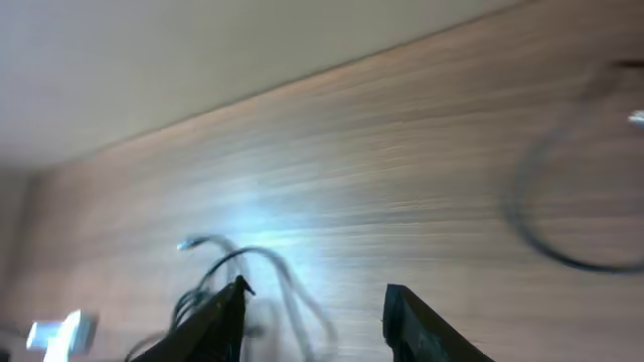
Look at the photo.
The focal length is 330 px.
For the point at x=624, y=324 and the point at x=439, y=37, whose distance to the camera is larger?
point at x=439, y=37
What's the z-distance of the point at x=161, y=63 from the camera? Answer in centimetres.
46.4
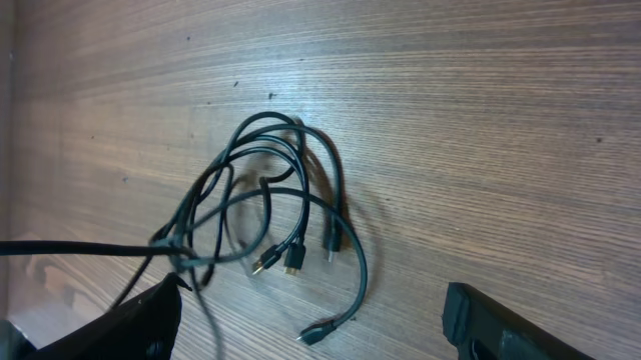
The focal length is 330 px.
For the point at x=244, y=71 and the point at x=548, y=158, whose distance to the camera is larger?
point at x=244, y=71
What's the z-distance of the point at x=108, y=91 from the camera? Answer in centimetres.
50.0
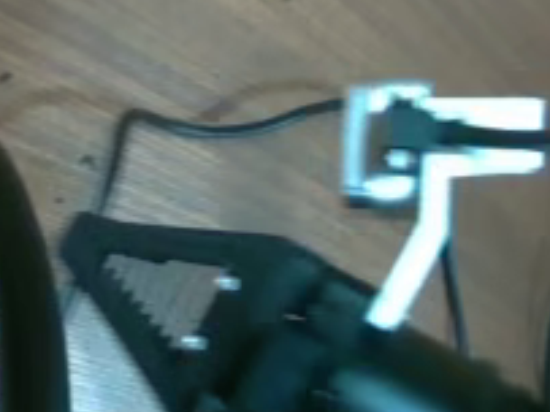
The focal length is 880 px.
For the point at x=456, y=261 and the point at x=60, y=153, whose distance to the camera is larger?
point at x=456, y=261
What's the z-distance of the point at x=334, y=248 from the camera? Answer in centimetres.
48.0
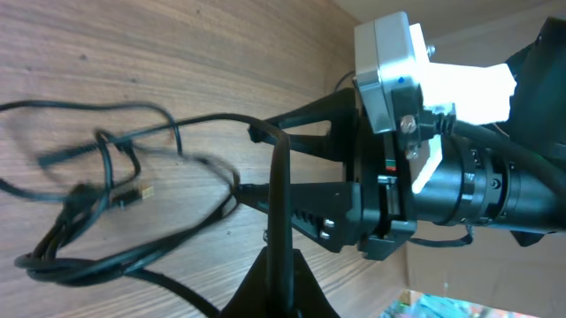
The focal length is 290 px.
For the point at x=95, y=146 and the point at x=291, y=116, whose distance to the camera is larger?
point at x=95, y=146
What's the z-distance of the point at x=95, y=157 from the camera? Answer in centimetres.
29.6
